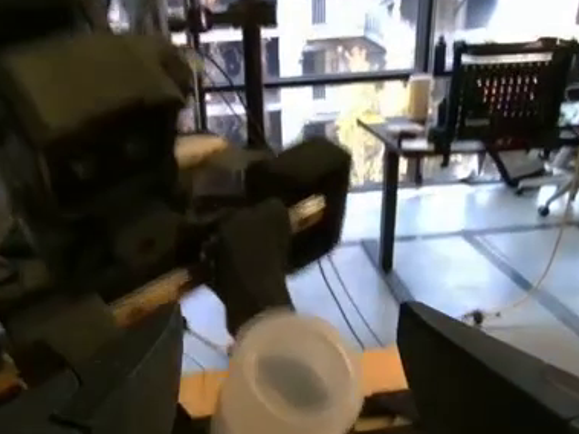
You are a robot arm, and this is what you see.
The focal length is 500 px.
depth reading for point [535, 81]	2.09 meters
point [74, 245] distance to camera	0.15 meters
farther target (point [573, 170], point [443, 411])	point [573, 170]
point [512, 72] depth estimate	2.06 meters
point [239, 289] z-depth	0.16 meters
